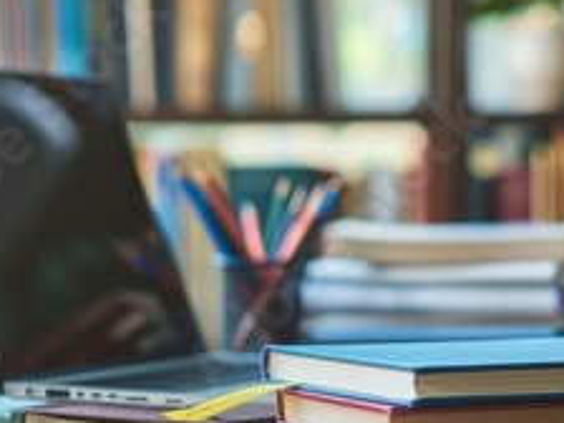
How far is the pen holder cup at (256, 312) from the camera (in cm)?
190.5
